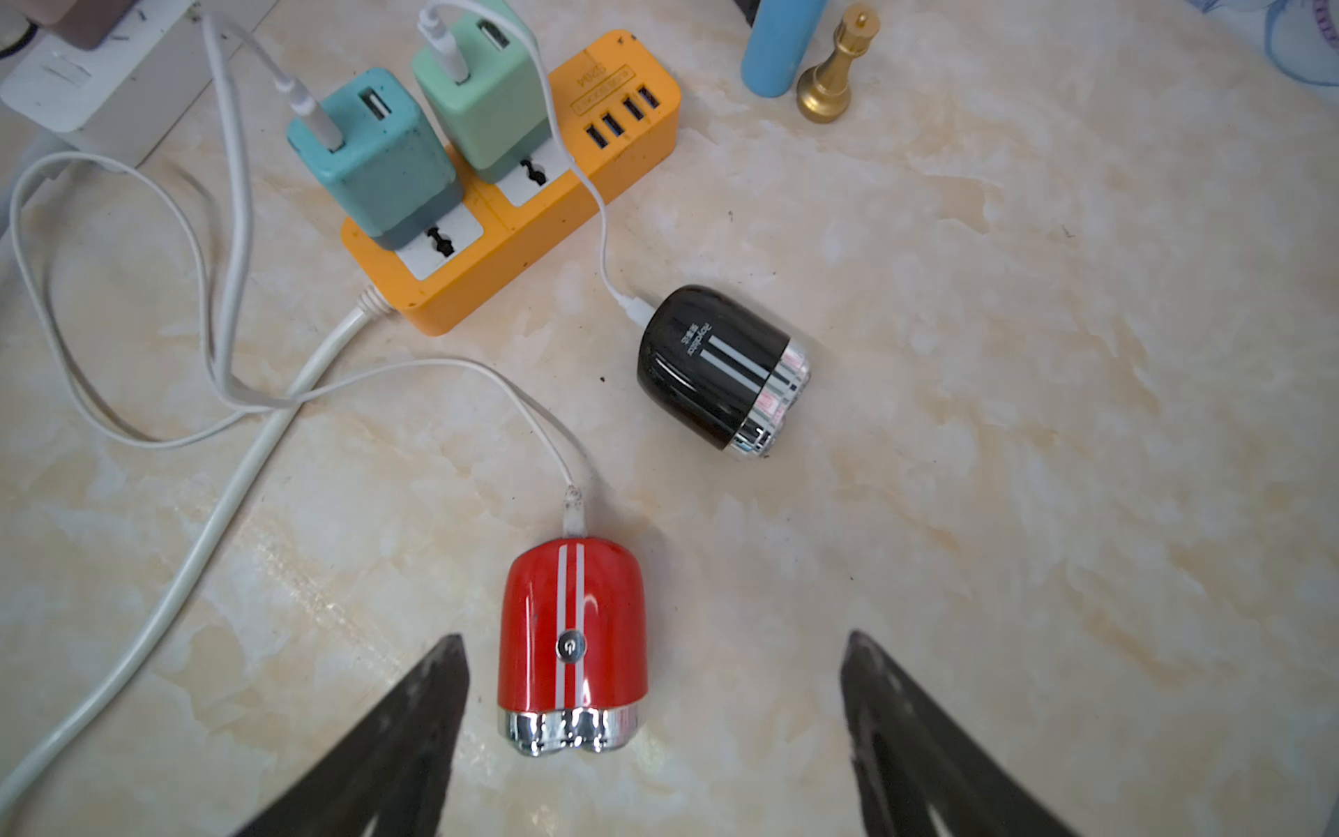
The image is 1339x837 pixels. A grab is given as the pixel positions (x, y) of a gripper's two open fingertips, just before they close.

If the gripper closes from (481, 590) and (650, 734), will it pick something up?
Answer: Yes

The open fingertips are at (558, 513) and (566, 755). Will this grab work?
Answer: Yes

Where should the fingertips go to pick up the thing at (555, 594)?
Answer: [[480, 638], [670, 617]]

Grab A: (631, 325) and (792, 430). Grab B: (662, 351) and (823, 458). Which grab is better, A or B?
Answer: A

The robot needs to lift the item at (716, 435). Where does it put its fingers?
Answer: [[667, 448], [753, 308]]

